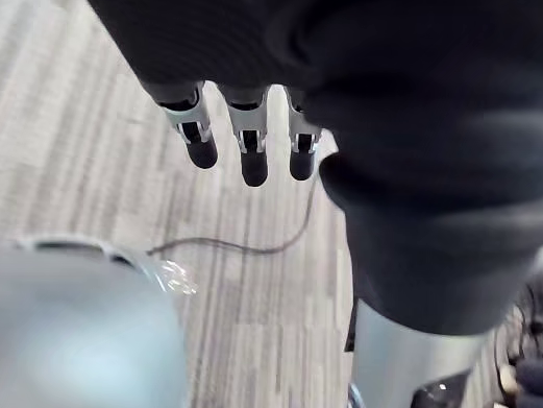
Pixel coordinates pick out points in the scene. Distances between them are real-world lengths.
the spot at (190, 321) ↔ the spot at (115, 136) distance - 0.389 meters
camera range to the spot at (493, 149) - 0.056 meters
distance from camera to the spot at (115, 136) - 0.629 meters
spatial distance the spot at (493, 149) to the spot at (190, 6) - 0.066 meters
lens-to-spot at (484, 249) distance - 0.066 meters
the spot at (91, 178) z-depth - 0.593 meters
